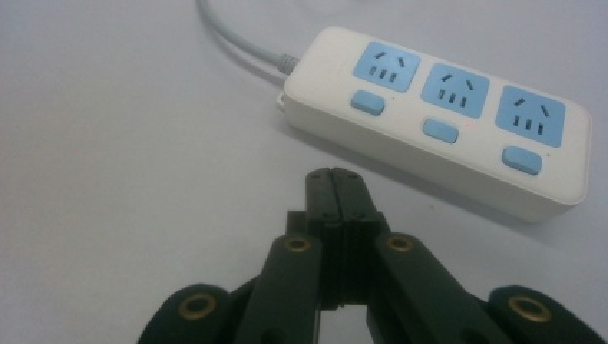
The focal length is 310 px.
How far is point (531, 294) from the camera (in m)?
0.06
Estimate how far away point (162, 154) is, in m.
0.20
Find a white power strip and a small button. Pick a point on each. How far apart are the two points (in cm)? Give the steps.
White power strip: at (488, 136), depth ≈ 16.4 cm
Small button: at (519, 159), depth ≈ 15.5 cm
Offset in the image plane ≈ 1.6 cm
Depth offset = 16.4 − 15.5 = 0.9 cm
Distance = √(offset in the image plane² + depth offset²) = √(1.6² + 0.9²) = 1.8 cm
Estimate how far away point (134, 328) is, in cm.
14.9
